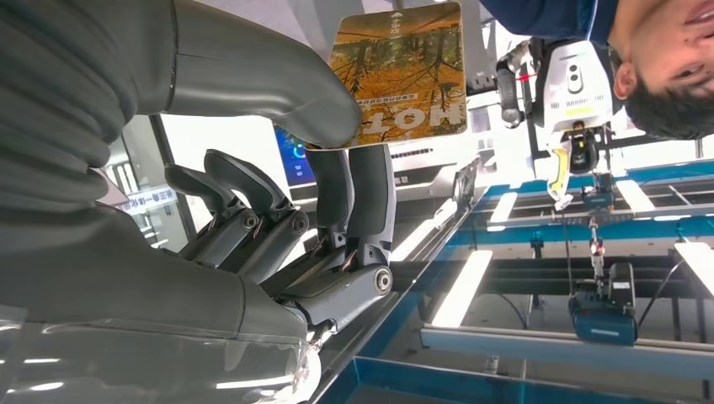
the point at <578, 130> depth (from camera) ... 152.3 centimeters.
